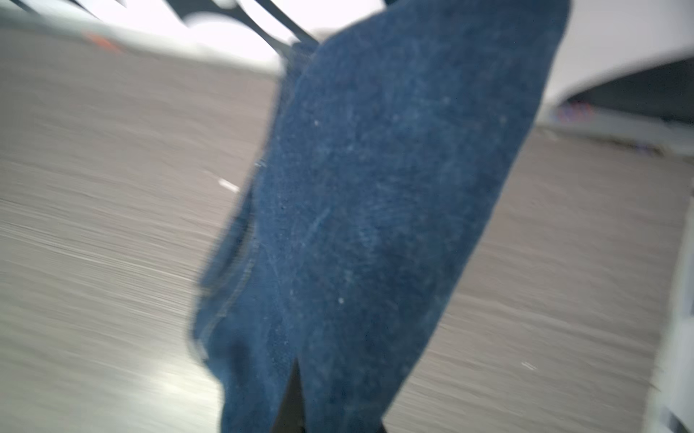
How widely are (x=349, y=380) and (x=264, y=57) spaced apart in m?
0.283

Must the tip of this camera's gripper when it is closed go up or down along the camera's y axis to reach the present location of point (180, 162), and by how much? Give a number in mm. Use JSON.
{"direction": "up", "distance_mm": 105}

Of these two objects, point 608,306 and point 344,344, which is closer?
point 344,344

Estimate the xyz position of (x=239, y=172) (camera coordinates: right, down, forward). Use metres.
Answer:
(-0.093, -0.043, 0.245)

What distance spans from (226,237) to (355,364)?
199 mm

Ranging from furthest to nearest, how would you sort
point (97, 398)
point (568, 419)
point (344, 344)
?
1. point (97, 398)
2. point (568, 419)
3. point (344, 344)

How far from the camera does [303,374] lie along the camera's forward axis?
77 mm

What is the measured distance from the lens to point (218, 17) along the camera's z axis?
0.231 metres

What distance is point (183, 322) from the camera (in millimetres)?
241

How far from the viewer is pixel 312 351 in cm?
8.4

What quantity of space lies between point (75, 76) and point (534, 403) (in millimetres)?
553

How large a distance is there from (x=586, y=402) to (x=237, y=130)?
39.3 cm

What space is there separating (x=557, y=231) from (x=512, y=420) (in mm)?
160

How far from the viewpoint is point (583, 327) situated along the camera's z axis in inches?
8.30

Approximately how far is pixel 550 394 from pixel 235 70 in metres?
0.414

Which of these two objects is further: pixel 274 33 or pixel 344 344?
pixel 274 33

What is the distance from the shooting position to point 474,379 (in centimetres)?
21.6

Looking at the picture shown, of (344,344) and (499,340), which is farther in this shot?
(499,340)

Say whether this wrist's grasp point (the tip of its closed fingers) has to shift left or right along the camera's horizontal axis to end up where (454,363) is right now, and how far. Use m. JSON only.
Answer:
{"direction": "right", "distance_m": 0.111}

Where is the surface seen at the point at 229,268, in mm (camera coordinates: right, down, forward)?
(-101, 46, 240)

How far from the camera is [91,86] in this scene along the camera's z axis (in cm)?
26.7

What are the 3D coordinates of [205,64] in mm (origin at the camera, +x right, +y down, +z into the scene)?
(-135, -155, 260)

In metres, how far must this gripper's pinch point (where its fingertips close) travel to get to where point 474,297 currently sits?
0.181

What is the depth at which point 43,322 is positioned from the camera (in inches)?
10.11

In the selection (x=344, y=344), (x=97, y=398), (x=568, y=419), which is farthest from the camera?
(x=97, y=398)

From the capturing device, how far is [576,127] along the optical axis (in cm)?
21.8

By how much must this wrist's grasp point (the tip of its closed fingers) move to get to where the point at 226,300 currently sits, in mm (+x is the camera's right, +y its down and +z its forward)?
(-101, 23, 141)
